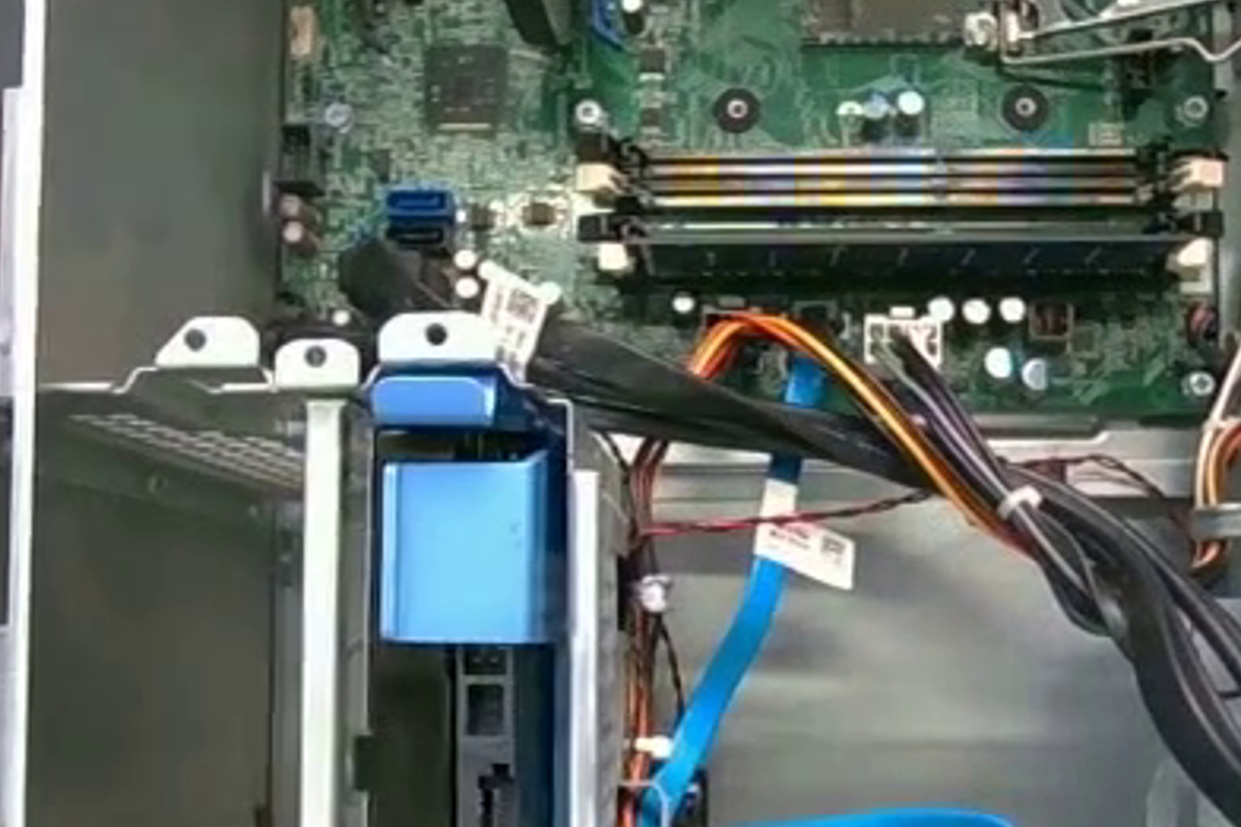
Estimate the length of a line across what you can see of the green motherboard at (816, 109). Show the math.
Real span ≈ 24.1 cm
Edge pixels: (289, 109), (1214, 109)
Span in pixels = 1214 − 289 = 925 px
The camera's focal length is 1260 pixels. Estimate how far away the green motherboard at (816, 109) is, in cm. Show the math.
Distance from the camera = focal length × real span / span in pixels = 1260 × 24.1 / 925 = 32.8 cm
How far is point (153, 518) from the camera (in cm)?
26.2
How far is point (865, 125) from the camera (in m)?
0.326
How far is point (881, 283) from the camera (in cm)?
31.6
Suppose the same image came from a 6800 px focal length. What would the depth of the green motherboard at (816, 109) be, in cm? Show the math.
Distance from the camera = focal length × real span / span in pixels = 6800 × 24.1 / 925 = 177.2 cm
